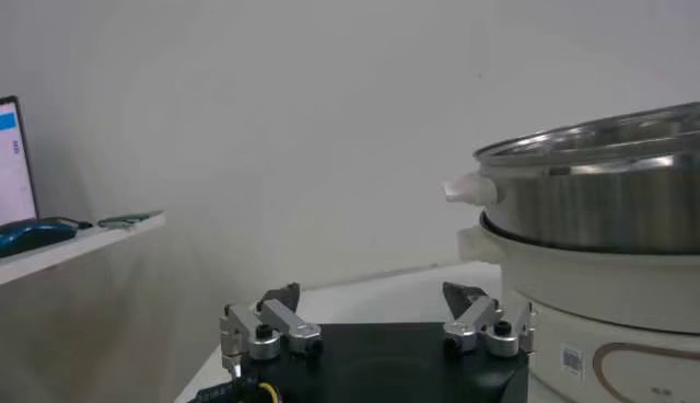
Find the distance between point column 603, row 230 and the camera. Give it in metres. 0.244 m
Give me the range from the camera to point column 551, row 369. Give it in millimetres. 306 mm
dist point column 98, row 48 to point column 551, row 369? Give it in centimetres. 88.3 cm
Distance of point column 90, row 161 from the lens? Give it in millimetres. 736 mm
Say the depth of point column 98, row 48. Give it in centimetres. 69.1 cm
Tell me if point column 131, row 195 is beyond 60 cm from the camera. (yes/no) yes
